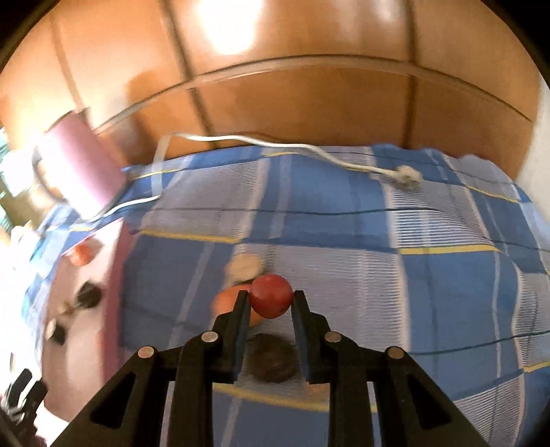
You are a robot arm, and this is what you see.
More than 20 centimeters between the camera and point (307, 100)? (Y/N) Y
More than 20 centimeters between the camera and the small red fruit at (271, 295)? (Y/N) N
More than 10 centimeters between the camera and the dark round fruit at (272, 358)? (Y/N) Y
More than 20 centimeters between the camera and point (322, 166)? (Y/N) Y
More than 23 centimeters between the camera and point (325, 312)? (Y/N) N
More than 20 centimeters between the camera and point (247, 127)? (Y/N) Y
